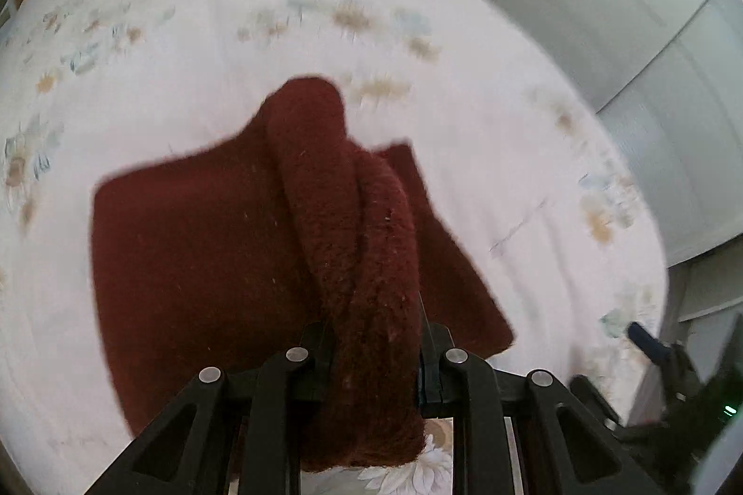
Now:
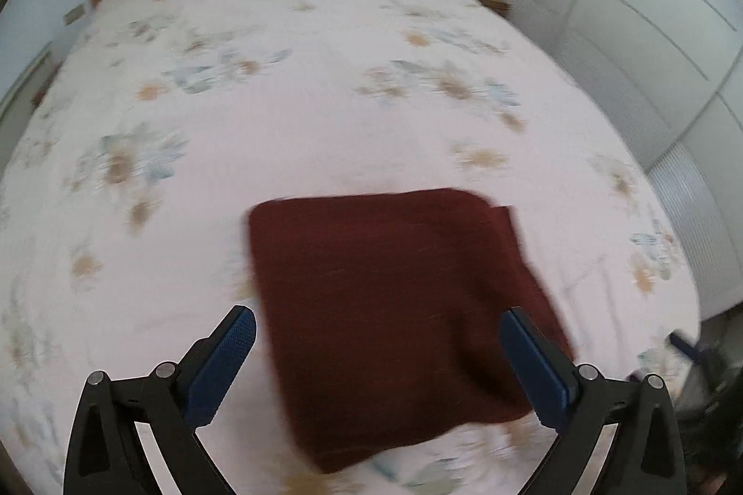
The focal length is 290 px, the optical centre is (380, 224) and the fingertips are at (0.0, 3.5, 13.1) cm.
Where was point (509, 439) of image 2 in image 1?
[432, 439]
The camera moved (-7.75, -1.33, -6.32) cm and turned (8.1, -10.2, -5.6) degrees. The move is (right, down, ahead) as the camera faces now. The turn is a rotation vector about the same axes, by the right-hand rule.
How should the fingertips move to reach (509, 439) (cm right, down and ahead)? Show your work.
Same point in image 1: (432, 439)
Lens distortion: too large to triangulate
Depth: about 22.1 cm
Right of the camera: about 13.6 cm
Down from the camera: about 22.7 cm
Offset = (right, down, depth) - fingertips = (13.6, 22.7, 22.1) - (0.0, 3.5, 13.1) = (13.6, 19.2, 9.0) cm
Is that point where the fingertips would close? no
